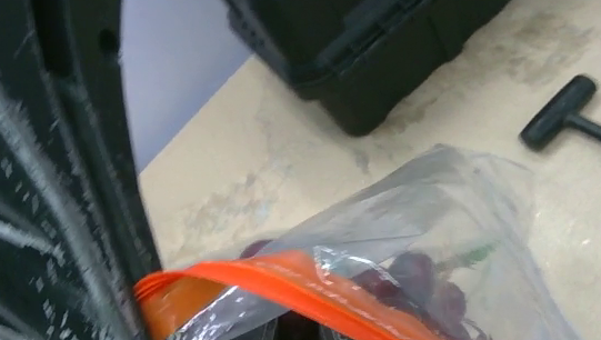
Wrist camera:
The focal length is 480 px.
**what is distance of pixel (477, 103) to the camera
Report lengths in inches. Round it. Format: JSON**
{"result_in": 18}

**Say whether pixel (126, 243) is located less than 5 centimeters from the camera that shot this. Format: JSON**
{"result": false}

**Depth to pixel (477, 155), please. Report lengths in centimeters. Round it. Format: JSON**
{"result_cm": 41}

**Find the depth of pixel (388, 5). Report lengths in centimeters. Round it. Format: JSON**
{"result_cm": 41}

